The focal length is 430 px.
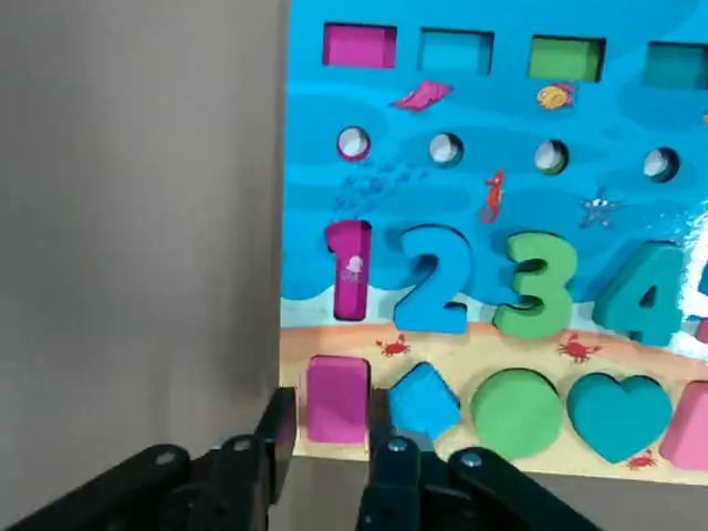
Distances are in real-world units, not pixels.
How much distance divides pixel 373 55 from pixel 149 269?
123 mm

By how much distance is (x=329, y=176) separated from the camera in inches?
6.49

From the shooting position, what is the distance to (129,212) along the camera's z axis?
17.4 cm

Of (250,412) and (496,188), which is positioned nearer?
(496,188)

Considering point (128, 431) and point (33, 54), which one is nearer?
point (33, 54)

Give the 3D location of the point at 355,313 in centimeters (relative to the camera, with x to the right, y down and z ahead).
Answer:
(0.0, 1.7, 17.5)

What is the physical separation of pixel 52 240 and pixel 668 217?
247 millimetres

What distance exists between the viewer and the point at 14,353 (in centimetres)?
18.6

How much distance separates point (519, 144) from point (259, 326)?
126mm

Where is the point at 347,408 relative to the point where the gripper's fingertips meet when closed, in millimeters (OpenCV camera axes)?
(5, 5, 19)

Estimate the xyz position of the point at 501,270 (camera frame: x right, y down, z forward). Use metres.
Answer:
(0.058, 0.000, 0.170)

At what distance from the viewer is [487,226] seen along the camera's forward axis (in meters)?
0.167

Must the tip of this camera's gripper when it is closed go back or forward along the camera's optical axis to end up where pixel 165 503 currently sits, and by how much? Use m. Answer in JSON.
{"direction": "back", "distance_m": 0.059}

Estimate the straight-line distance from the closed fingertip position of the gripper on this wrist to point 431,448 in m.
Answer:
0.040

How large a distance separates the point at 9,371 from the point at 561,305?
0.235 m

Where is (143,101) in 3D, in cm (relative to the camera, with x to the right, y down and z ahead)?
(-8.2, -6.6, 16.5)

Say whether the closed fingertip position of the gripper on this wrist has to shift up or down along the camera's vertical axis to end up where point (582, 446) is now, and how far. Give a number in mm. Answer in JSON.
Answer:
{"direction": "down", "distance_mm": 24}

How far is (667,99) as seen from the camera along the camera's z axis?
156 millimetres

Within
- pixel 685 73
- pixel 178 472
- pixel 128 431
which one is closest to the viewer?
pixel 178 472

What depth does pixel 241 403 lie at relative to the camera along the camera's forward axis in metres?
0.187

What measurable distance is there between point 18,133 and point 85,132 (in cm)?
2.6

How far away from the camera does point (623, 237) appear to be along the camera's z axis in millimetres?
166

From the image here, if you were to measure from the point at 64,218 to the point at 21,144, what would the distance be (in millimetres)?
32

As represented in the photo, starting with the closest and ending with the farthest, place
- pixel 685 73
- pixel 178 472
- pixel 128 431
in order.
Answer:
pixel 178 472 → pixel 685 73 → pixel 128 431

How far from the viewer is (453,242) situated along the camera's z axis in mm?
164

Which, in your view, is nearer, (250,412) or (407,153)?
(407,153)

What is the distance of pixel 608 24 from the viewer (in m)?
0.152
